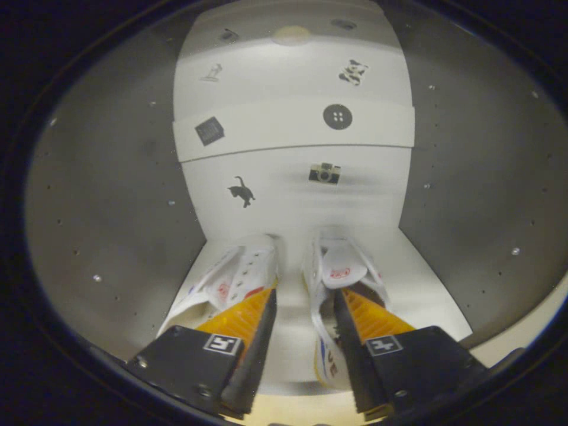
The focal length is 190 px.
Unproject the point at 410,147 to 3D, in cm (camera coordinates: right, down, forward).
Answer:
(14.0, -8.9, 17.4)

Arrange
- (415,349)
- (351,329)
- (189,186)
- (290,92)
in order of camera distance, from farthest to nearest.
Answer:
(189,186)
(290,92)
(351,329)
(415,349)

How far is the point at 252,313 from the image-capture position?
10.1cm

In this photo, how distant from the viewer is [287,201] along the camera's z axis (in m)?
0.228

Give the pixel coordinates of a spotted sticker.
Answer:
(354, 71)

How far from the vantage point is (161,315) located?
0.152m

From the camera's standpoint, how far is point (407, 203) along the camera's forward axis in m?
0.207

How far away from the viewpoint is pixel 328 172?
0.673 feet

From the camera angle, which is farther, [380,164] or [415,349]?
[380,164]

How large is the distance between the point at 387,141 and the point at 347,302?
18.3 centimetres

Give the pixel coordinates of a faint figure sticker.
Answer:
(211, 73)

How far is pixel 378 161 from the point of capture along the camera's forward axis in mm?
191

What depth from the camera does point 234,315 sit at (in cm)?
9.7

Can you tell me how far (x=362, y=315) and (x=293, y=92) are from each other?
0.224 meters

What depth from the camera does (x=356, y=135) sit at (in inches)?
6.95

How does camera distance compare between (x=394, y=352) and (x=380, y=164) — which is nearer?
(x=394, y=352)

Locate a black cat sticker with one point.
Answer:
[242, 191]

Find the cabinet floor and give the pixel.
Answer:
(422, 278)

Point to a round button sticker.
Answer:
(338, 116)

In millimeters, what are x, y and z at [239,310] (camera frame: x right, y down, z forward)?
(-29, 68, 103)

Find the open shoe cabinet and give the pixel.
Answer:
(115, 195)

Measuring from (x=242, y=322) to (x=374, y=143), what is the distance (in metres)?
0.214

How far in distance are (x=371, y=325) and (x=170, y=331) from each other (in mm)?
103
